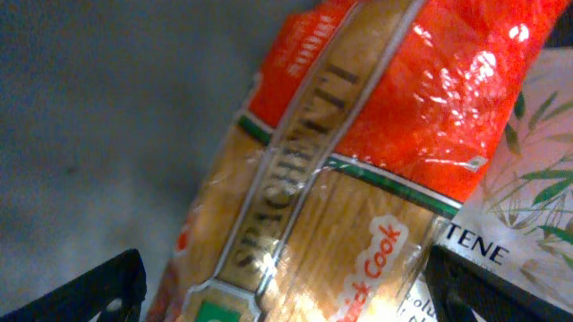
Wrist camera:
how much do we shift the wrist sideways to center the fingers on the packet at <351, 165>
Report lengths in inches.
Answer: 0.7 to the right
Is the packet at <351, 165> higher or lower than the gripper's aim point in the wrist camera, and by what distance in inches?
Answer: 1.4 up
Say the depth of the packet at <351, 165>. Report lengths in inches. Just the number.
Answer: 3.2
